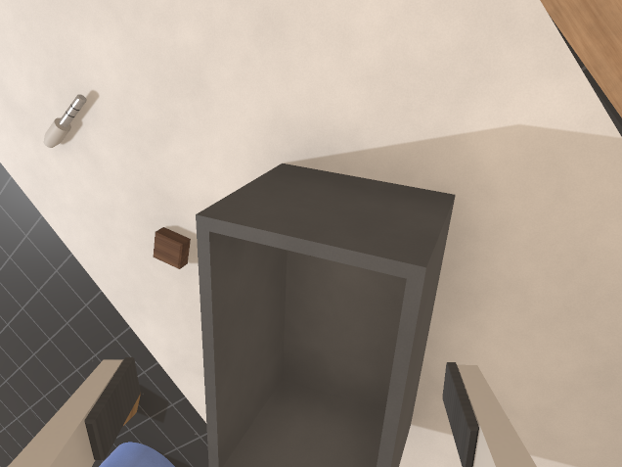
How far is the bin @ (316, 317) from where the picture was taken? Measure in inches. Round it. 13 in.
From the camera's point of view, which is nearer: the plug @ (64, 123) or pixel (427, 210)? Pixel (427, 210).
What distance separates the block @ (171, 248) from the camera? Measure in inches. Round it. 13 in.
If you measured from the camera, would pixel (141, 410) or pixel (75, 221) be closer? Pixel (75, 221).
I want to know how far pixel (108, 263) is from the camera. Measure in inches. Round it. 15 in.
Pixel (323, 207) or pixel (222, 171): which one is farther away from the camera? Pixel (222, 171).
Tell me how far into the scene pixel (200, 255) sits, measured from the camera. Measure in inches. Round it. 9 in.
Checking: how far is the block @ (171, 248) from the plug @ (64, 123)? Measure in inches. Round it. 4 in.
